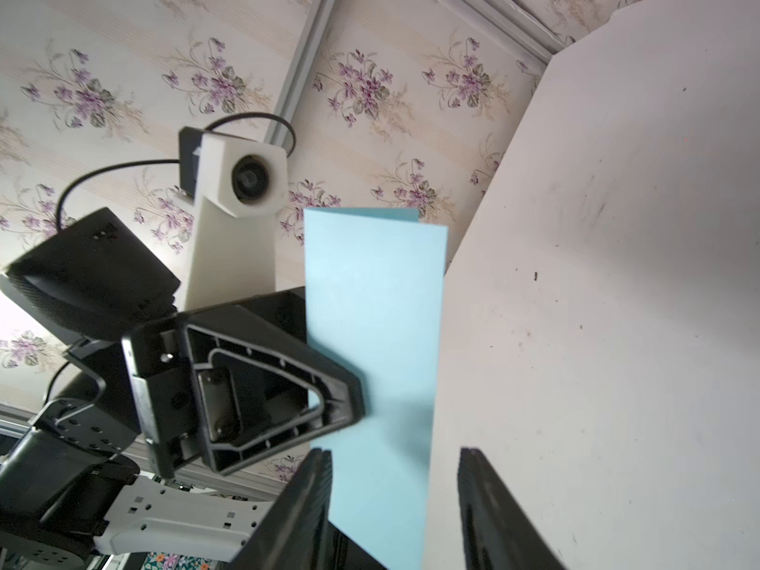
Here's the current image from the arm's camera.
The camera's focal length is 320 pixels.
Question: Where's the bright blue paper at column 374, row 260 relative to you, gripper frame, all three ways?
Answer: 0.006m to the left / 0.047m up / 0.035m forward

